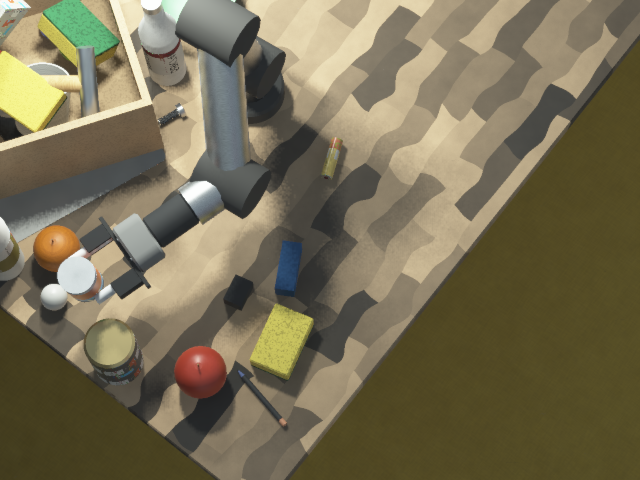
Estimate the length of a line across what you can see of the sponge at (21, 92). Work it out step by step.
Real size ≈ 7.4 cm
Edge pixels: (7, 114), (35, 73)
Size in pixels = √((35 - 7)² + (114 - 73)²) = 50 px
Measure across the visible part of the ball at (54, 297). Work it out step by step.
Real size ≈ 3.7 cm
Edge pixels: (54, 284), (54, 309)
Size in pixels = 309 - 284 = 25 px
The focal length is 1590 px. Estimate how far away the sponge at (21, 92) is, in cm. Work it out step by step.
Depth = focal length · real size / size in pixels = 1590 · 7.4 / 50 = 235.3 cm
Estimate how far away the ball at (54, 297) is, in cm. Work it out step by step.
Depth = focal length · real size / size in pixels = 1590 · 3.7 / 25 = 235.3 cm
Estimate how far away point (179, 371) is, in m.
2.302
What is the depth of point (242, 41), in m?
2.172
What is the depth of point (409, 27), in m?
2.543
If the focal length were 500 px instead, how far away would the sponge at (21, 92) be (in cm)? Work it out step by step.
Depth = focal length · real size / size in pixels = 500 · 7.4 / 50 = 74.0 cm
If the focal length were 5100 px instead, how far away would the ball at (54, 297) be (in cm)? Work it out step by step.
Depth = focal length · real size / size in pixels = 5100 · 3.7 / 25 = 754.8 cm
